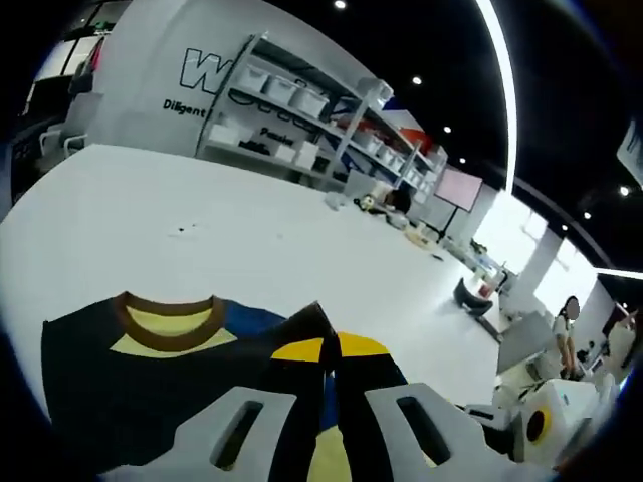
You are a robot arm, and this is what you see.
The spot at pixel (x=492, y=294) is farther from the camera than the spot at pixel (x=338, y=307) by 0.796 m.
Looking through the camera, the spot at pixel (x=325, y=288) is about 0.389 m away.
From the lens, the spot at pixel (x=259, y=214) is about 0.547 m away.
